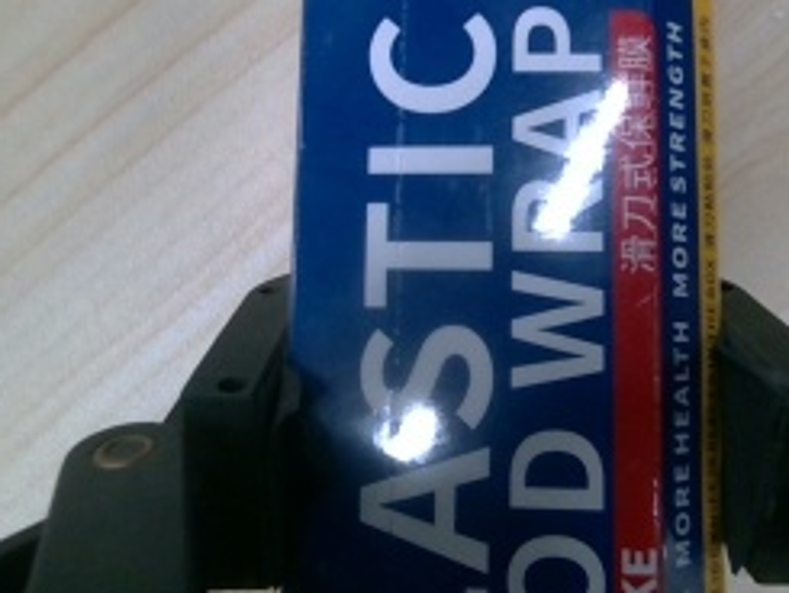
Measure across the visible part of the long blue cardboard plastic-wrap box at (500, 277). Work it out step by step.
Actual span ≈ 4.7 cm
Edge pixels: (291, 277), (703, 277)
Span in the image = 703 − 291 = 412 px
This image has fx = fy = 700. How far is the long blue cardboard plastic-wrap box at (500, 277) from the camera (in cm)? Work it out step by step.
Distance from the camera = focal length × actual span ÷ span in the image = 700 × 4.7 ÷ 412 = 8.0 cm
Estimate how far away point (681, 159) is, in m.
0.078
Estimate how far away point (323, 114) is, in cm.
8.1
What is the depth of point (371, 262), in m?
0.079
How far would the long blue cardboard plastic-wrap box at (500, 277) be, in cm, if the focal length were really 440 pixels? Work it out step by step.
Distance from the camera = focal length × actual span ÷ span in the image = 440 × 4.7 ÷ 412 = 5.0 cm
